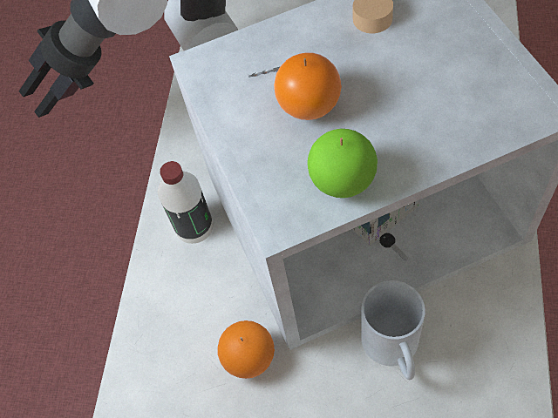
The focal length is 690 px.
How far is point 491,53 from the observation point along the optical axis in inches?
32.49

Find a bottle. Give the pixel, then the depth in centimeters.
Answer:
(184,204), 97.0 centimeters

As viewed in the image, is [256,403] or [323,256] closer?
[256,403]

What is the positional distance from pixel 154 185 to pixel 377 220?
14.91 inches

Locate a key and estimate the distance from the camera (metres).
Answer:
(391, 243), 1.009 metres

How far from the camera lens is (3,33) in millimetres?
2518

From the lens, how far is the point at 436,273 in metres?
0.982

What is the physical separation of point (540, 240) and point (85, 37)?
141.5cm

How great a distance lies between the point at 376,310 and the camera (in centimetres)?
95.5

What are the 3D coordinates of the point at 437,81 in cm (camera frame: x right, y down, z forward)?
(18.5, -14.9, 81.2)

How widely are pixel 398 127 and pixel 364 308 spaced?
0.250 metres

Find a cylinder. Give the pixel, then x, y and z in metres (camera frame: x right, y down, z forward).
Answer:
[372,15], at (0.114, -0.236, 0.844)

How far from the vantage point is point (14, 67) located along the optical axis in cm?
242.6

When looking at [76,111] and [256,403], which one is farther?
[76,111]

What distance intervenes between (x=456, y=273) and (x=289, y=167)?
1.173 feet

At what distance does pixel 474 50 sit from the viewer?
0.830 m

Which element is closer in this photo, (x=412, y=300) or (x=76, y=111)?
(x=412, y=300)

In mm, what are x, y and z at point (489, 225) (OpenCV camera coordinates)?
(307, 25, 1011)

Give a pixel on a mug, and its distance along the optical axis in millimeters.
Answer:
[392, 319], 968 millimeters

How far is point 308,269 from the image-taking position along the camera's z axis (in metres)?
1.005

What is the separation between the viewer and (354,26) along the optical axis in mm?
869
